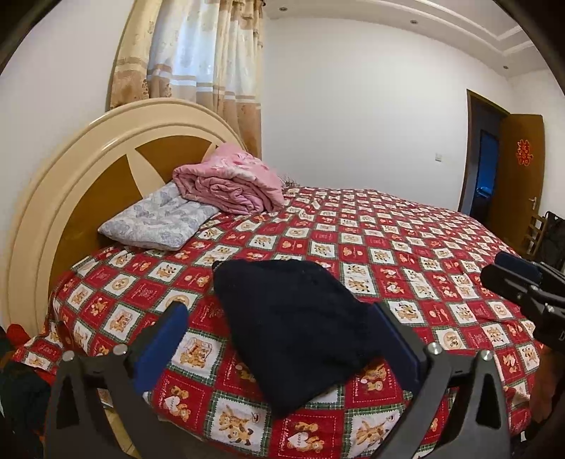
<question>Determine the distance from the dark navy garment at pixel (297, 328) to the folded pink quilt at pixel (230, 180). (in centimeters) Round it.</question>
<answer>74</answer>
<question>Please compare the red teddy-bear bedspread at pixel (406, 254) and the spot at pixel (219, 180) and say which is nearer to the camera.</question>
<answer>red teddy-bear bedspread at pixel (406, 254)</answer>
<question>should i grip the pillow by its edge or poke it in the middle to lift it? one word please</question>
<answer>edge</answer>
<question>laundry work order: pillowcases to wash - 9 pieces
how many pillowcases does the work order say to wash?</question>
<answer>the work order says 9 pieces.</answer>
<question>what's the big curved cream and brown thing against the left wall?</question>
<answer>a padded-looking headboard</answer>
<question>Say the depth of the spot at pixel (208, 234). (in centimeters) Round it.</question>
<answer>71</answer>
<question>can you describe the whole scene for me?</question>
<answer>it's a bedroom with white walls and a big bed under a red patterned cover, with a pillow and some pink bedding near the headboard. a dark piece of cloth lies on the bed in front of the gripper. there are patterned curtains at the back left and an open brown door on the right.</answer>
